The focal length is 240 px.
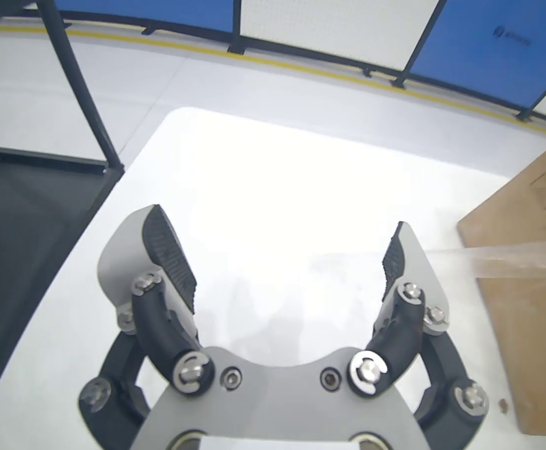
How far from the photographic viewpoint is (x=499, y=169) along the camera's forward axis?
1557 millimetres

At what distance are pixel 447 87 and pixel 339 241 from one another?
266.4 cm

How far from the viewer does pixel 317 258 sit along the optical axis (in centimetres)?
26.3

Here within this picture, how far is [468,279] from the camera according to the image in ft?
0.883

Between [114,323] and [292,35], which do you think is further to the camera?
[292,35]

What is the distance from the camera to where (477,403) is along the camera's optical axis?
0.065 meters

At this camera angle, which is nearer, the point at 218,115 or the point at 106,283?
the point at 106,283

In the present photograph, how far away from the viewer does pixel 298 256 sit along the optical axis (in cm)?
26.1

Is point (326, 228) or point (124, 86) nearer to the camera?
point (326, 228)

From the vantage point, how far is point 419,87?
2.086 meters

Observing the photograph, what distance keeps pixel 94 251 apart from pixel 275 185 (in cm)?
20.9

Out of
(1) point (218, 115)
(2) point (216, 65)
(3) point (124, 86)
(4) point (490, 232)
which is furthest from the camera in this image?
(2) point (216, 65)

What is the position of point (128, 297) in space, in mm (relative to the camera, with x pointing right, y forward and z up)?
(-50, 83, -25)

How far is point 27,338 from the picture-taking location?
18.2 centimetres

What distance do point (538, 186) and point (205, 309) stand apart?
34.5 centimetres

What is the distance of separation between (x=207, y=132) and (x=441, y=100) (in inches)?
100.79

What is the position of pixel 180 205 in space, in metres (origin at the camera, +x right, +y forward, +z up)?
(-0.106, 0.274, 0.023)

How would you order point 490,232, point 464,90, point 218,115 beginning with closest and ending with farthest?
point 490,232, point 218,115, point 464,90

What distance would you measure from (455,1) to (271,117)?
1.679 metres

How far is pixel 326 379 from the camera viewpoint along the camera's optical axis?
0.205 ft

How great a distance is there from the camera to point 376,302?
0.244 metres

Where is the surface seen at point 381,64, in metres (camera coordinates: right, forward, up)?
(0.940, 1.912, 1.399)

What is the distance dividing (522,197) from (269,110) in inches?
57.93
